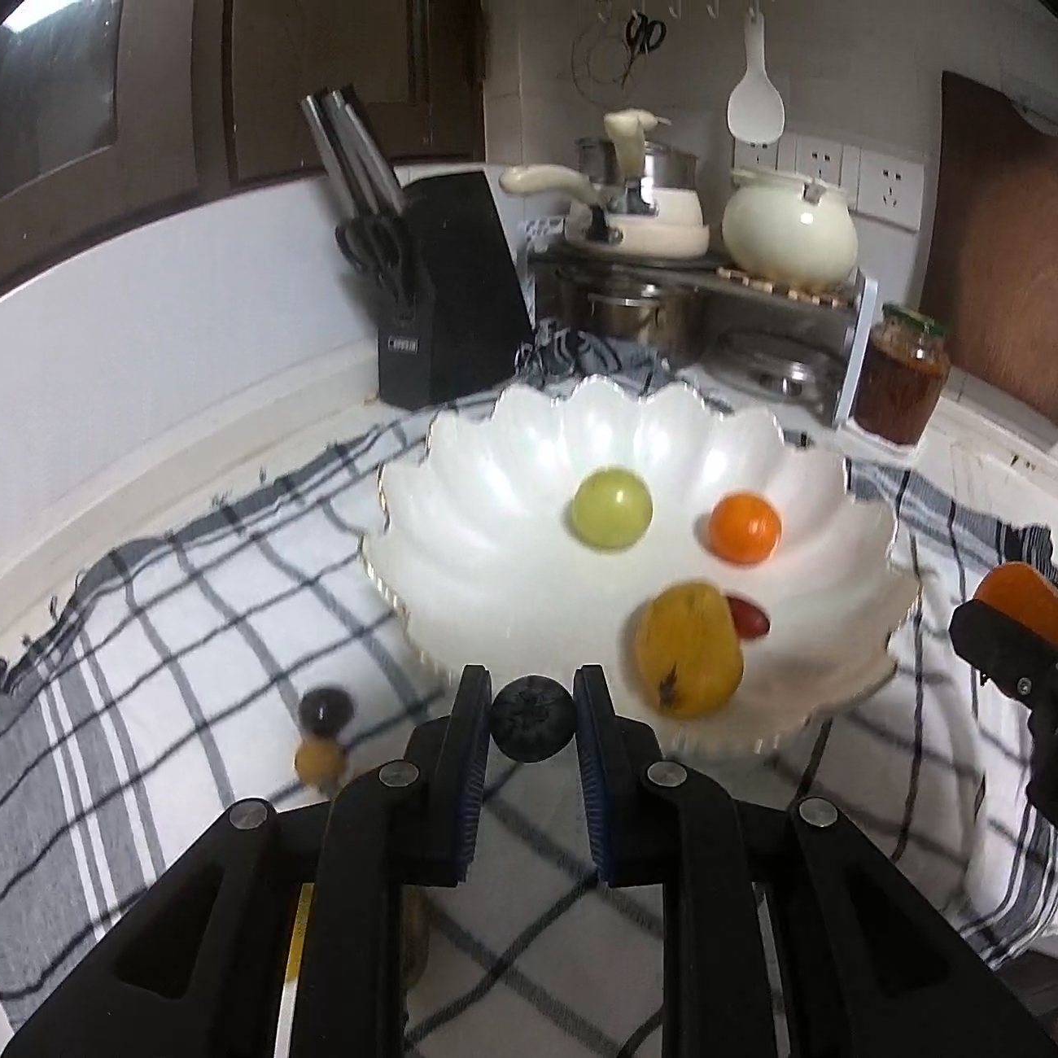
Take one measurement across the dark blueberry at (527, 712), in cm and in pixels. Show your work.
True size ≈ 2.2 cm
Endpoints: (512, 681), (550, 757)
Apparent size = sqrt((550 - 512)^2 + (757 - 681)^2) = 85 px
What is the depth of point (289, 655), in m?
0.254
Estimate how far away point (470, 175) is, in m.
0.353
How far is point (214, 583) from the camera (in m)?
0.292
